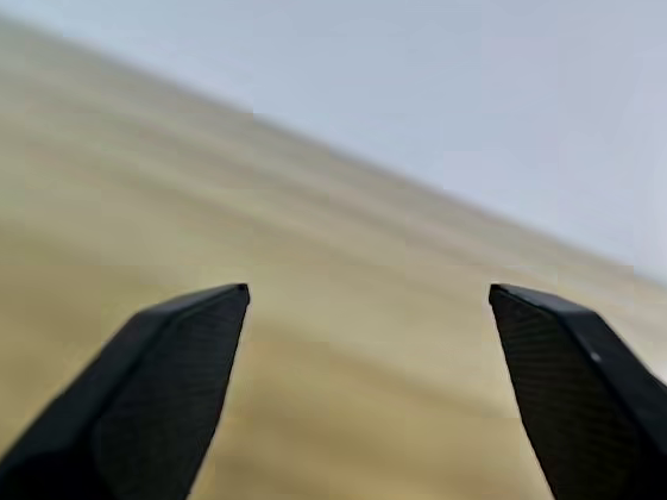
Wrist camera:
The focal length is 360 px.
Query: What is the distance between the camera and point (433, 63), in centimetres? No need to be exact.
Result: The range from the camera to point (433, 63) is 44 cm.
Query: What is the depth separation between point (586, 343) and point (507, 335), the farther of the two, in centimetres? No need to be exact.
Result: Point (507, 335) is farther from the camera than point (586, 343) by 3 cm.
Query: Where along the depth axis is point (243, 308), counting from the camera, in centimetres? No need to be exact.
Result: The camera sees point (243, 308) at a depth of 10 cm.
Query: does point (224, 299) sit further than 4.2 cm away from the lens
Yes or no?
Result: Yes.
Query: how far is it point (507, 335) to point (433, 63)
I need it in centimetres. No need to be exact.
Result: Between point (507, 335) and point (433, 63), the distance is 43 cm.
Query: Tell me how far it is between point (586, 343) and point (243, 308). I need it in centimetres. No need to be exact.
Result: The segment joining point (586, 343) and point (243, 308) has a length of 8 cm.
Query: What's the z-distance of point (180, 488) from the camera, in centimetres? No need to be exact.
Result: The image puts point (180, 488) at a depth of 7 cm.
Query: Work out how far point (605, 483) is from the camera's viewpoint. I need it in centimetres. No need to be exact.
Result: The camera sees point (605, 483) at a depth of 5 cm.
